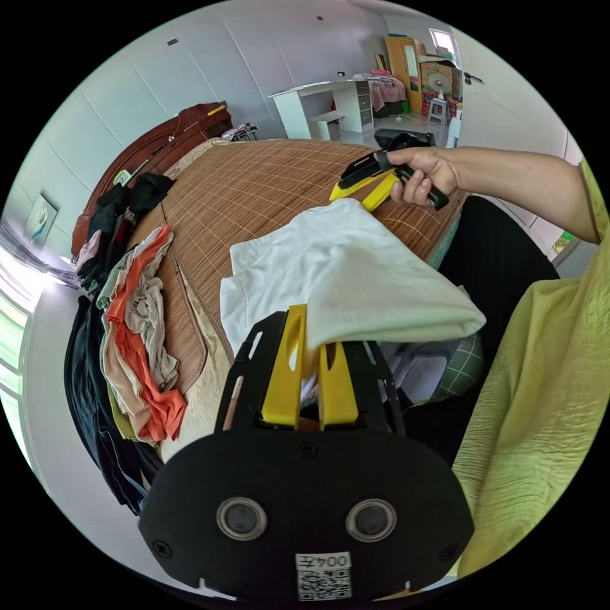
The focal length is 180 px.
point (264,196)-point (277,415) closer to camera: Point (277,415)
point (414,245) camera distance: 316 mm
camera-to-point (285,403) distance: 64 mm
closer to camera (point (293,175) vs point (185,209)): Point (293,175)
